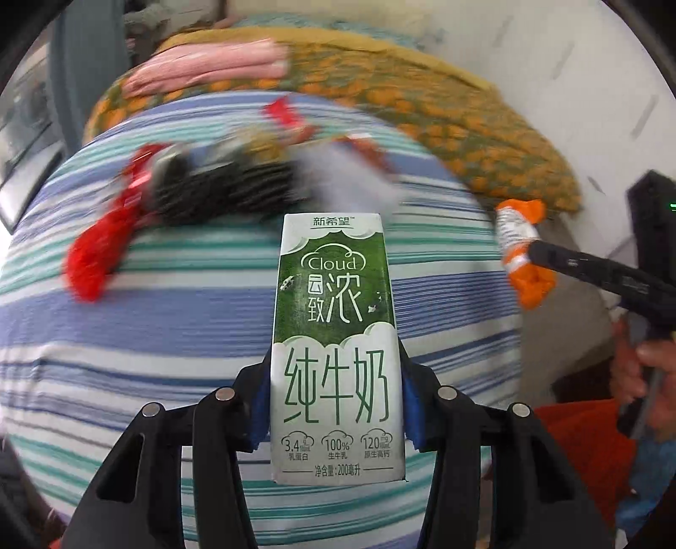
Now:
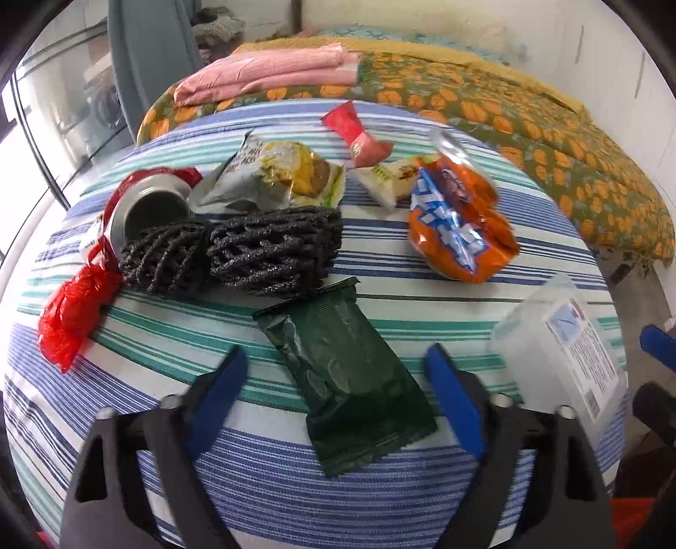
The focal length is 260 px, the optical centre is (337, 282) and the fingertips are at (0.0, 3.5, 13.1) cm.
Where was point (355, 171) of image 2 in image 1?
[294, 146]
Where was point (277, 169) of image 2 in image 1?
[258, 143]
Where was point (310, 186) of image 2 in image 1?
[275, 153]
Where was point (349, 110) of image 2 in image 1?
[287, 103]
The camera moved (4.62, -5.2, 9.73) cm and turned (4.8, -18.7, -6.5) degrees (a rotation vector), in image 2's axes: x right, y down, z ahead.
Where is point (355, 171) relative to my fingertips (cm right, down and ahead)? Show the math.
Same point in image 1: (294, 146)
Lens distortion: too large to triangulate
Depth: about 17.1 cm
Right of the camera: about 1.3 cm
Down from the camera: about -7.9 cm
From the fingertips = (right, down, depth) - fingertips = (1.3, -7.9, 17.1) - (0.0, 3.5, 13.1) = (1.3, -11.4, 4.0) cm
Would closing now pinch that exact spot? no
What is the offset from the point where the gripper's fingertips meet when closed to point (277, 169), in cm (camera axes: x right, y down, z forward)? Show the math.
Same point in image 1: (258, 143)
Lens distortion: too large to triangulate
Depth: about 14.1 cm
Right of the camera: about -3.5 cm
Down from the camera: about -6.7 cm
From the fingertips = (right, down, depth) - fingertips = (-3.5, -6.7, 14.1) - (0.0, 3.5, 13.1) = (-3.5, -10.2, 1.0) cm
Would closing now pinch that exact spot? no
